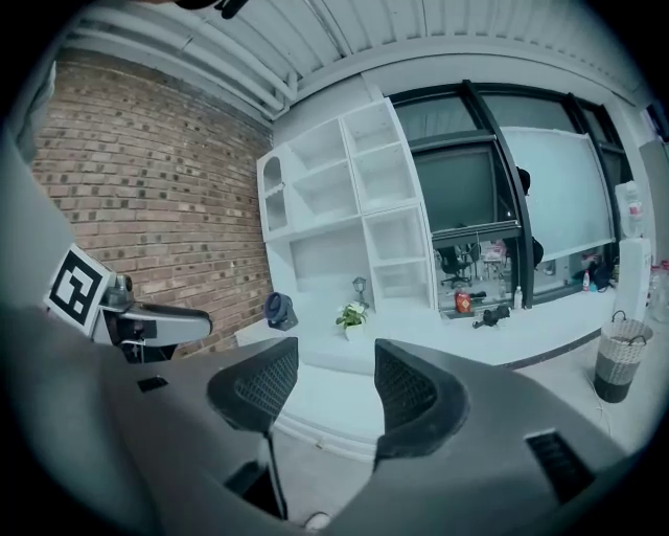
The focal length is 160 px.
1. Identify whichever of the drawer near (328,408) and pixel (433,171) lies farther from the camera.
pixel (433,171)
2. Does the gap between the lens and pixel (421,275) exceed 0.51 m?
yes
